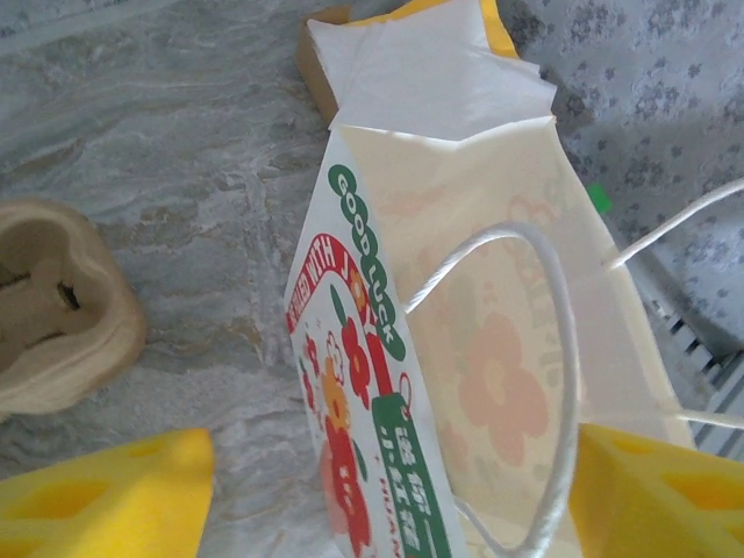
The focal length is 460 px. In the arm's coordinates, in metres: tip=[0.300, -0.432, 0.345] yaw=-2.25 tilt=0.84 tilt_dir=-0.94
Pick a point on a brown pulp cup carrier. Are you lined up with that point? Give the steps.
Brown pulp cup carrier: at (84, 349)
Spot straight below the gripper: (281, 448)
Gap right in the image ≈ -0.120 m
Gap up in the image ≈ 0.052 m
Image right, in the arm's axes = (cos(yaw), sin(yaw)) = (cos(-2.25), sin(-2.25)) = (-0.628, -0.778)
Image up, in the arm's axes = (-sin(yaw), cos(yaw)) = (0.778, -0.628)
Move = gap right · image right + gap up · image up = -0.120 · (-0.628, -0.778) + 0.052 · (0.778, -0.628) = (0.116, 0.061) m
New position = tip + move = (0.300, -0.432) + (0.116, 0.061) = (0.416, -0.371) m
Distance to move = √(0.116² + 0.061²) = 0.131 m
Lined up (within 0.02 m)? 0.131 ≥ 0.02, so no
